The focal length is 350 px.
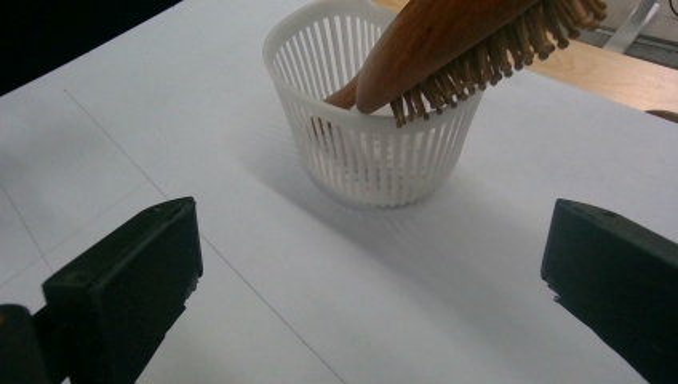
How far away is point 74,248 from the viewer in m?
0.26

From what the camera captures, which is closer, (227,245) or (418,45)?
(418,45)

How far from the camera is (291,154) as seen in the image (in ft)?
0.96

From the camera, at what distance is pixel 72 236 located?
26.9cm

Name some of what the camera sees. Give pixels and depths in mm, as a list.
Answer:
- brown wooden hairbrush [448, 39]: 112 mm
- small white slatted basket [376, 152]: 202 mm

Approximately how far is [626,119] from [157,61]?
1.512 feet

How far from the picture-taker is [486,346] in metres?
0.19

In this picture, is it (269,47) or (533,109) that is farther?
(533,109)

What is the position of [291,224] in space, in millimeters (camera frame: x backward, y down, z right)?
(-253, 24, -34)

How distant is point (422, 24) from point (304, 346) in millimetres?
178

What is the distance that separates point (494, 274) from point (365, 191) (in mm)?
97

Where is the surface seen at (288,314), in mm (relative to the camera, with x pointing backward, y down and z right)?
(-216, 76, -31)

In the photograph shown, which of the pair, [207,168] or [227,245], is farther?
[207,168]

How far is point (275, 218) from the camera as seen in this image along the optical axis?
25.8cm

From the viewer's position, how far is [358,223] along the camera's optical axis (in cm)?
24.8

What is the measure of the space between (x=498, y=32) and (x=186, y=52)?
38.5 centimetres

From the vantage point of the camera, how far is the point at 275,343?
0.21m

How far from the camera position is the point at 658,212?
0.23 meters
